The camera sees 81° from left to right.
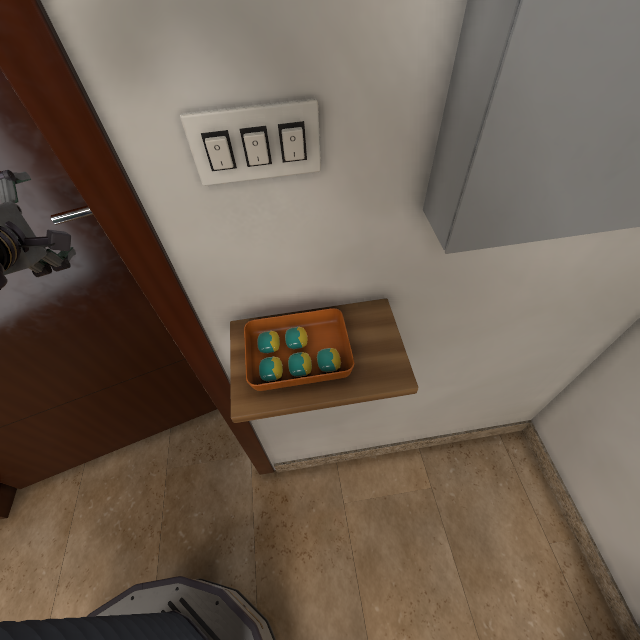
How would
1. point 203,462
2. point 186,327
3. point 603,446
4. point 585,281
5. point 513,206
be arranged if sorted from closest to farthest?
point 513,206, point 186,327, point 585,281, point 603,446, point 203,462

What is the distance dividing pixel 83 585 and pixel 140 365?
0.729 meters

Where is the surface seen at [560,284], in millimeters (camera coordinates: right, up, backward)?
(459, 68, -709)

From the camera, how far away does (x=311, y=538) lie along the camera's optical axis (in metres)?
1.222

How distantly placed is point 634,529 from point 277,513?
1017 mm

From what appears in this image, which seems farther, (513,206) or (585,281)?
(585,281)

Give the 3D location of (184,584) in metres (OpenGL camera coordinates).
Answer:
(-0.346, -0.676, -0.949)

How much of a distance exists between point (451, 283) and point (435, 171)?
0.249m

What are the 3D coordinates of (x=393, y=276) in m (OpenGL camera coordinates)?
(0.122, 0.072, -0.617)

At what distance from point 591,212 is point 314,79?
0.356 meters

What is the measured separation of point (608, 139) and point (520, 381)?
82.1 cm

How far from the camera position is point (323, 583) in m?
1.148

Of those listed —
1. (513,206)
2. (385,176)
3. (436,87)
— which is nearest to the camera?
(436,87)

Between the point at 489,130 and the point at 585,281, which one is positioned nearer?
the point at 489,130

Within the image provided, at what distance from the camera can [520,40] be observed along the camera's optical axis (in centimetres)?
28.6

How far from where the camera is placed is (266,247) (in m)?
0.527

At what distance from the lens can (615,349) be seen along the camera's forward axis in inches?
37.03

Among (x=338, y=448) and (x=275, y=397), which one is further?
(x=338, y=448)

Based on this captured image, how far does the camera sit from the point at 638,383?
89.0 cm

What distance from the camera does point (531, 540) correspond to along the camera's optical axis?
1.193 metres

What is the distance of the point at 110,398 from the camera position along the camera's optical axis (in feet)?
3.871

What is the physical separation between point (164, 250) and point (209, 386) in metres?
0.375

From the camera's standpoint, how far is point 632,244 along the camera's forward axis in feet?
2.122
